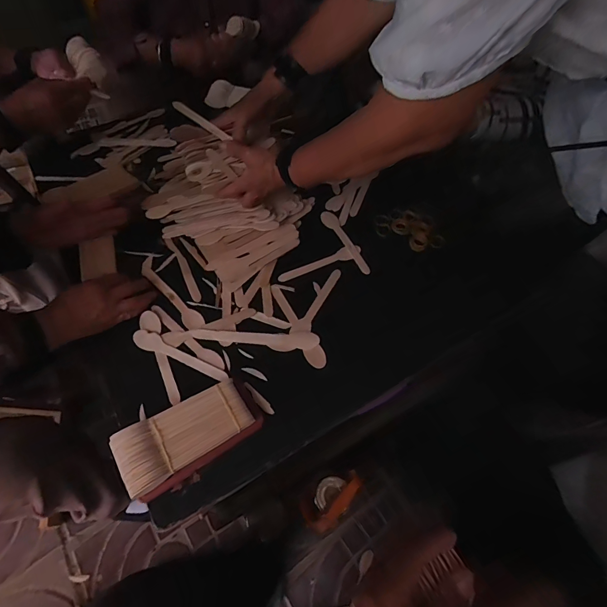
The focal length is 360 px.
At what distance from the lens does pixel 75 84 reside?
0.657 m

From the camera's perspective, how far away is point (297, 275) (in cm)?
61.8

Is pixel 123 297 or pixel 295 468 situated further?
pixel 295 468

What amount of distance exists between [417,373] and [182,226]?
546 mm

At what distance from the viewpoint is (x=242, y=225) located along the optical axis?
63.7cm

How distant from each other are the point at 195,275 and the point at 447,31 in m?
0.472

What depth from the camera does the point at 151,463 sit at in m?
0.419

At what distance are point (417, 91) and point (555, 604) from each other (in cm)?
78.2

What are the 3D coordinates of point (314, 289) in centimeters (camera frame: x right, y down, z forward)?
(1.7, -2.3, 60.5)

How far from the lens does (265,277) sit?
1.989ft

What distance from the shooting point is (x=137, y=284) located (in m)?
0.574

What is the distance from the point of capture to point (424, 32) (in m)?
0.276

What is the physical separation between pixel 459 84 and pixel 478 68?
0.016 m

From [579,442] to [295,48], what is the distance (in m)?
1.054

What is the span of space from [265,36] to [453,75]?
0.932 m

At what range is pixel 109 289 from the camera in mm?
538

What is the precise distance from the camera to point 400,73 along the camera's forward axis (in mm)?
304

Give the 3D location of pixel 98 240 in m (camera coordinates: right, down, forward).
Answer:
(-0.359, -0.111, 0.625)

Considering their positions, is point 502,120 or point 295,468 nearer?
point 295,468

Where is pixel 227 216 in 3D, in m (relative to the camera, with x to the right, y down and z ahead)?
(-0.138, -0.156, 0.647)

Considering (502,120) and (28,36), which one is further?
(28,36)

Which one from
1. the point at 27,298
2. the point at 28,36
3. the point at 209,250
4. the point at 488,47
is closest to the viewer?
the point at 488,47

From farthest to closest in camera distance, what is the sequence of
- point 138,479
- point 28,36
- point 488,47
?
1. point 28,36
2. point 138,479
3. point 488,47
